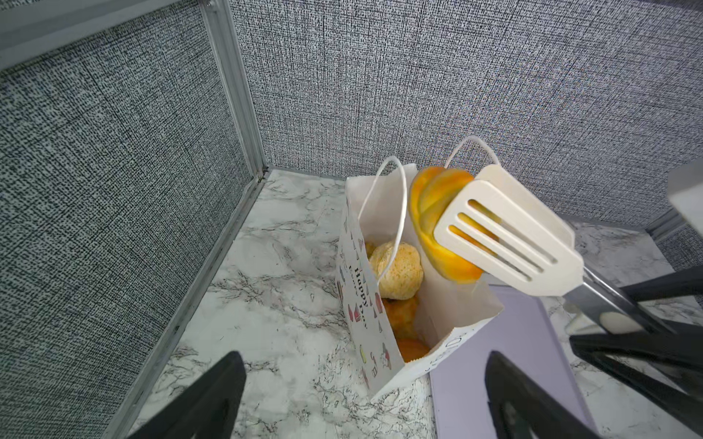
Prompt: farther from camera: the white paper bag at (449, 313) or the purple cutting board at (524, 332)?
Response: the purple cutting board

